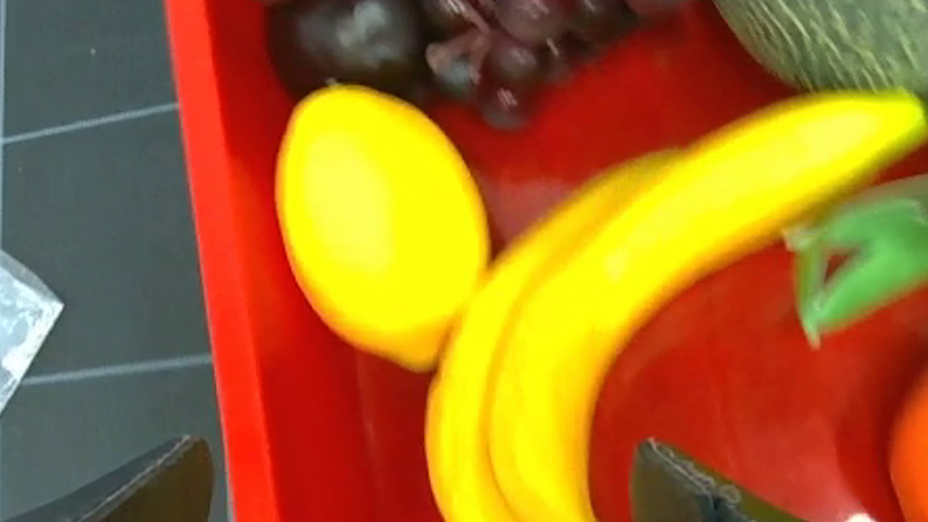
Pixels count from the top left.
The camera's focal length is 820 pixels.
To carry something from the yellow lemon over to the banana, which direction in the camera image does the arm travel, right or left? right
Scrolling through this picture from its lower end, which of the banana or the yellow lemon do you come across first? the banana
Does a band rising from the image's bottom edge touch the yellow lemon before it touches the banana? no
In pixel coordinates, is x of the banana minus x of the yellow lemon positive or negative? positive
